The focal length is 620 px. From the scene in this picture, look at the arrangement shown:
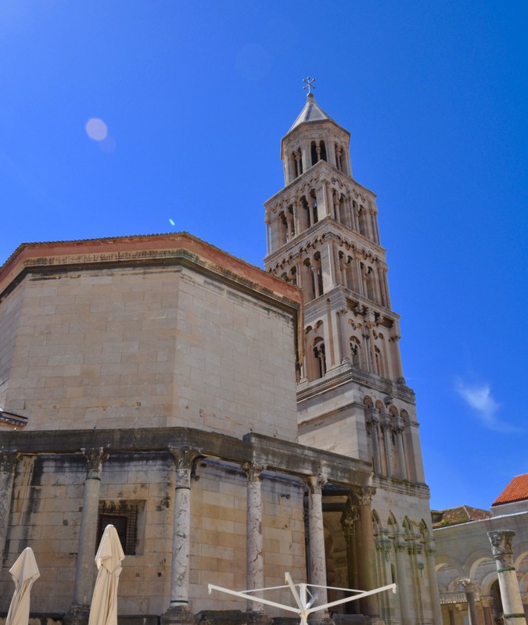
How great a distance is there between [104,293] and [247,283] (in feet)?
15.2

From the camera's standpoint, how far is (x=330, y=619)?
15508 mm

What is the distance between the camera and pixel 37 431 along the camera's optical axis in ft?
50.2

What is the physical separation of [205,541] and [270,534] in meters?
2.26

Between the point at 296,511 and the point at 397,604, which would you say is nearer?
the point at 296,511

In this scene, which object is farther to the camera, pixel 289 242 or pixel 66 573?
pixel 289 242

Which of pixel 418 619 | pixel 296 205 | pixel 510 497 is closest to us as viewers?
pixel 418 619

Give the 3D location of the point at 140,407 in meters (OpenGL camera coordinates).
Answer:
(-3.33, -2.56, -16.73)

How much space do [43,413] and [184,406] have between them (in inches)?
152

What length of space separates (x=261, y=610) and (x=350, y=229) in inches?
1365

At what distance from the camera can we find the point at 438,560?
1449 inches

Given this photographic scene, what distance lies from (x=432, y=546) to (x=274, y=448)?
2337 centimetres

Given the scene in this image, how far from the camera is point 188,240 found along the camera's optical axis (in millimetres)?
19078

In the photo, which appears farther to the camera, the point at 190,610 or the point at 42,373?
the point at 42,373

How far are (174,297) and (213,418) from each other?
3.71m

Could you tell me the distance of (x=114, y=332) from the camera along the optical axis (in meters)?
17.9

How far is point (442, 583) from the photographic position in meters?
44.1

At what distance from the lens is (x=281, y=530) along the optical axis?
1736 cm

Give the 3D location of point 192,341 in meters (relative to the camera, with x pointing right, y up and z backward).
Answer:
(-2.06, -0.85, -18.02)

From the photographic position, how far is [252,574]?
48.9 feet

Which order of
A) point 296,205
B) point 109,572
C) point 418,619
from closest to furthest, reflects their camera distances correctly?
point 109,572
point 418,619
point 296,205

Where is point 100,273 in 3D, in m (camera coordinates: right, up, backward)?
(-4.99, 1.18, -18.95)

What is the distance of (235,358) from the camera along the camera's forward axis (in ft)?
62.6
